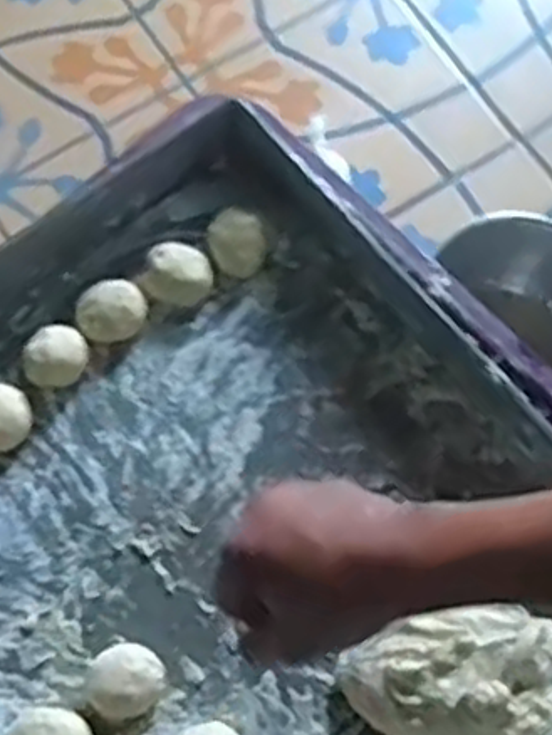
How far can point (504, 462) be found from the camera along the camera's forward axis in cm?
65.3

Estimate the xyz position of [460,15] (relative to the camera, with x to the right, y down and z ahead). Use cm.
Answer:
(19.4, -36.9, 115.8)

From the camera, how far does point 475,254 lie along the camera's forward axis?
0.968m

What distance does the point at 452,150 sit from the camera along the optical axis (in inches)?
43.13

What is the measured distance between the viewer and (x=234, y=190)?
73.8 cm

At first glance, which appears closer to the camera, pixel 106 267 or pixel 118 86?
pixel 106 267

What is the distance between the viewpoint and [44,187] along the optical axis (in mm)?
1070

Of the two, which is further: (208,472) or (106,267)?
(106,267)

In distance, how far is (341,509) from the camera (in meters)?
0.491

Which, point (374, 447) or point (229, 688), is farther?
point (374, 447)

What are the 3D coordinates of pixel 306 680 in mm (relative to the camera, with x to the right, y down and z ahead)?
(19, 190, 607)

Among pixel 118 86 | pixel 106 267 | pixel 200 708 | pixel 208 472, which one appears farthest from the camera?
pixel 118 86

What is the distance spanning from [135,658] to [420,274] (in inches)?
12.59

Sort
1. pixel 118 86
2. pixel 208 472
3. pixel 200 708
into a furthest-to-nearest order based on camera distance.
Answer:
pixel 118 86
pixel 208 472
pixel 200 708

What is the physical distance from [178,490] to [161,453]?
0.028 metres

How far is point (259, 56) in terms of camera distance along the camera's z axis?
1140 mm

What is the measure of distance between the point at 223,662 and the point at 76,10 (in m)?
0.812

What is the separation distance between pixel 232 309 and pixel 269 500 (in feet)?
0.714

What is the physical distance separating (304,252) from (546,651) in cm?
30.8

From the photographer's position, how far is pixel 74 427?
673 mm

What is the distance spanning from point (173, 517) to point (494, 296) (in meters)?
0.481

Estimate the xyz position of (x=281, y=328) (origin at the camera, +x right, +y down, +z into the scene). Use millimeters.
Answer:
(3, -25, 701)

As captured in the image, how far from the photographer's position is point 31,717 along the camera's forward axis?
57.2cm
